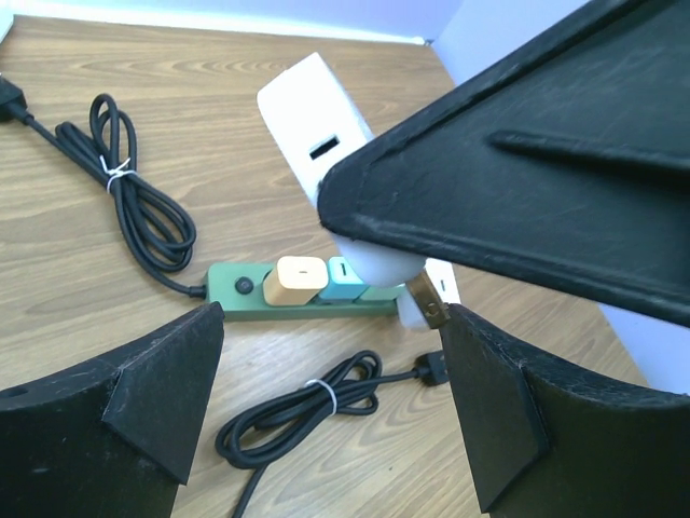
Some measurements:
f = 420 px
Query: Which is further off, the spot at pixel (110, 281) or the spot at pixel (599, 491)? Answer in a sentence.
Result: Between the spot at pixel (110, 281) and the spot at pixel (599, 491), the more distant from the lens is the spot at pixel (110, 281).
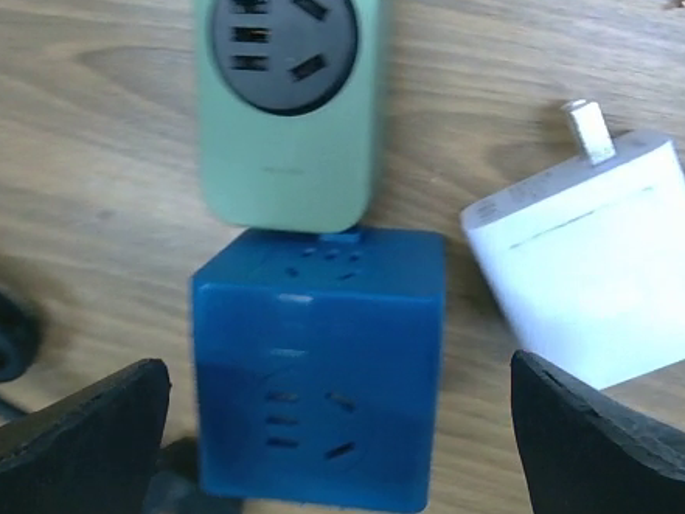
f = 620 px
Query: Which is further off, the spot at pixel (361, 461) or the spot at pixel (148, 264)? Answer in a sentence.
Result: Between the spot at pixel (361, 461) and the spot at pixel (148, 264), the more distant from the lens is the spot at pixel (148, 264).
